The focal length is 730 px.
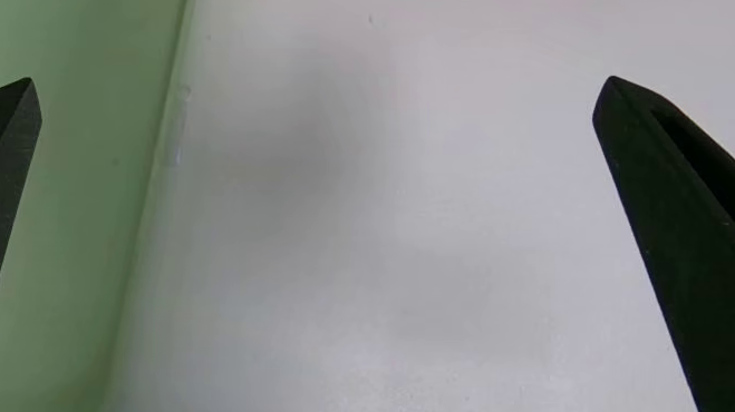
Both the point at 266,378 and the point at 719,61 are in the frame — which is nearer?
the point at 266,378

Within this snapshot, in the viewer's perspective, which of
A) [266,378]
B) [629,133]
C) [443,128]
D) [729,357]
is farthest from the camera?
[443,128]

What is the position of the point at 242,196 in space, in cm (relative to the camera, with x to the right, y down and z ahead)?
(-4.6, -0.4, 26.4)

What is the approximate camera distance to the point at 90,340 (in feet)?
0.817

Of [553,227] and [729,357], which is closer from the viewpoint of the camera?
[729,357]

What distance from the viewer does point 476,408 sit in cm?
26.6

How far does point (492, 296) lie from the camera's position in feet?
0.893

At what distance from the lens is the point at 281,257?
26.3 cm

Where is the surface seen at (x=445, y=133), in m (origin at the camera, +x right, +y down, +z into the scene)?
(0.028, -0.028, 0.278)

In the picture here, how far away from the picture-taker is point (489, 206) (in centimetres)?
27.6

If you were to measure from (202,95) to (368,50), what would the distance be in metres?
0.066

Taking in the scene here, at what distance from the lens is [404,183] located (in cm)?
27.3

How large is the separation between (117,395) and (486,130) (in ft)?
0.540

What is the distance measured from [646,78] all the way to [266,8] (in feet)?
0.485

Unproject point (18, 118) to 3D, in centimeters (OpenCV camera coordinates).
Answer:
(-5.2, -1.3, 10.0)

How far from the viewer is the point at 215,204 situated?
0.262m

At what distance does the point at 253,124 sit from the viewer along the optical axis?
268 mm

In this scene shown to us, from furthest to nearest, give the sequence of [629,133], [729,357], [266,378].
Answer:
1. [266,378]
2. [629,133]
3. [729,357]

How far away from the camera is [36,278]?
24.8 cm

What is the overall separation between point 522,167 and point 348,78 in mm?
72

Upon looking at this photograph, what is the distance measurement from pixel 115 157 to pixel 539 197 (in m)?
0.157

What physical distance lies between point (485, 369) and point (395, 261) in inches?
1.89

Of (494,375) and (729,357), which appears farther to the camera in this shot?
(494,375)
